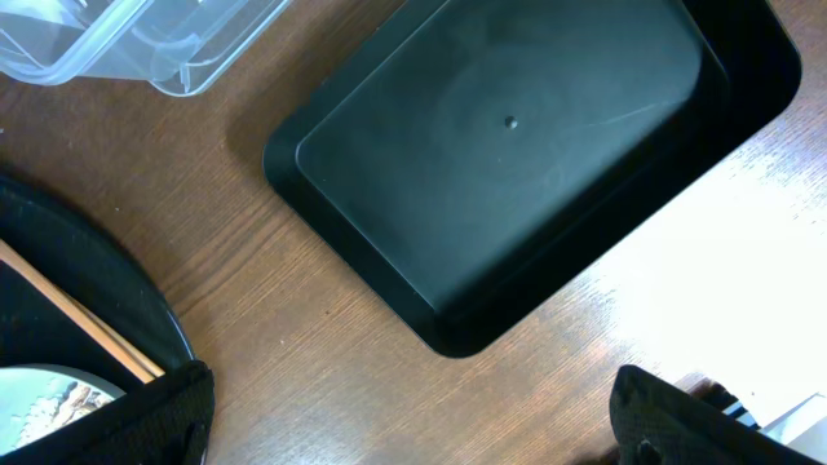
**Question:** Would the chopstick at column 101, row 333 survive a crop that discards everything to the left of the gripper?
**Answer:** no

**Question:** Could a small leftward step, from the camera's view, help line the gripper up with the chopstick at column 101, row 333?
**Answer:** yes

